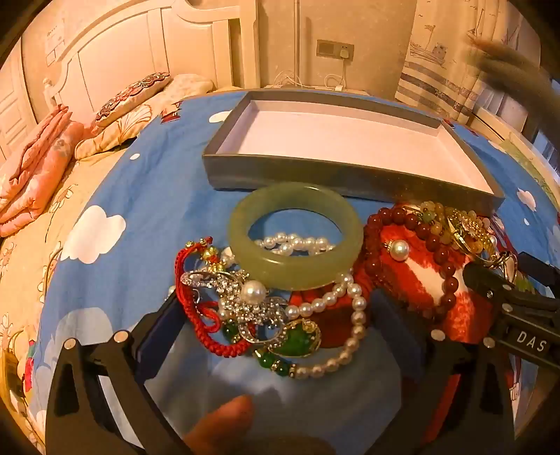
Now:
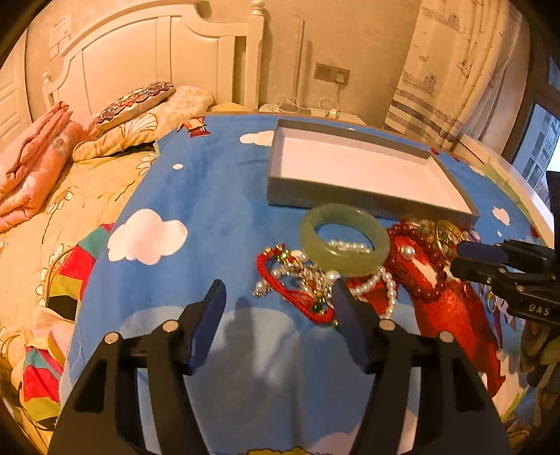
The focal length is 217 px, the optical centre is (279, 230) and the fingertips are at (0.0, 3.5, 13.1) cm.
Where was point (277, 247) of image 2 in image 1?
[201, 242]
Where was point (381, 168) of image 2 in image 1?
[376, 137]
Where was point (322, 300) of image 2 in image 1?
[232, 324]
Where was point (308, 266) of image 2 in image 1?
[227, 272]
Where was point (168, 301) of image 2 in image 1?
[96, 303]
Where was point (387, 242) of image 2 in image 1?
[360, 237]
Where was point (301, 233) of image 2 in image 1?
[230, 225]
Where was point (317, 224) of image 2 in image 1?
[265, 211]
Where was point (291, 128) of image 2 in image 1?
[266, 100]
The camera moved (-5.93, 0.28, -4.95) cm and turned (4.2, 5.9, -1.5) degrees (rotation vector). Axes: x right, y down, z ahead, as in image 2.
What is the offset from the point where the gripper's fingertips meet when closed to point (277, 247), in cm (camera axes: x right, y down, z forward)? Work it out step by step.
Same point in image 1: (201, 242)
Lens distortion: small
With the camera's turn undone = (201, 242) rotated by (-4.2, -5.9, 1.5) degrees = (174, 256)
Shift in x = 174 - 277 = -103 px
Pixels from centre = 174 - 279 = -105 px
Depth = (focal length × move right - pixels from centre × move ahead) / shift = (217 × (-5.93) - (-105) × (-4.95)) / (-103) = (-1286.81 - 519.75) / (-103) = -1806.56 / (-103) = 17.5 cm
Right of the camera = (x - centre x) × depth / focal length = (277 - 279) × 17.5 / 217 = -0.2 cm
Down from the camera = (y - centre y) × depth / focal length = (247 - 230) × 17.5 / 217 = 1.4 cm
From the fingertips = (right, down, depth) - fingertips = (-0.2, 1.4, 17.5) - (0.0, 3.5, 13.1) = (-0.2, -2.1, 4.4) cm
Would the fingertips close on that exact spot? no
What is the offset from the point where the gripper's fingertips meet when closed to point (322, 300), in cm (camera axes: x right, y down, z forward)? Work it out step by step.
Same point in image 1: (232, 324)
Lens distortion: small
With the camera's turn undone = (232, 324) rotated by (-4.2, -5.9, 1.5) degrees = (203, 345)
Shift in x = 203 - 322 = -119 px
Pixels from centre = 203 - 279 = -76 px
Depth = (focal length × move right - pixels from centre × move ahead) / shift = (217 × (-5.93) - (-76) × (-4.95)) / (-119) = (-1286.81 - 376.2) / (-119) = -1663.01 / (-119) = 14.0 cm
Right of the camera ≈ 2.9 cm
Down from the camera ≈ 4.8 cm
From the fingertips = (right, down, depth) - fingertips = (2.9, 4.8, 14.0) - (0.0, 3.5, 13.1) = (2.9, 1.3, 0.9) cm
Would the fingertips close on that exact spot? maybe
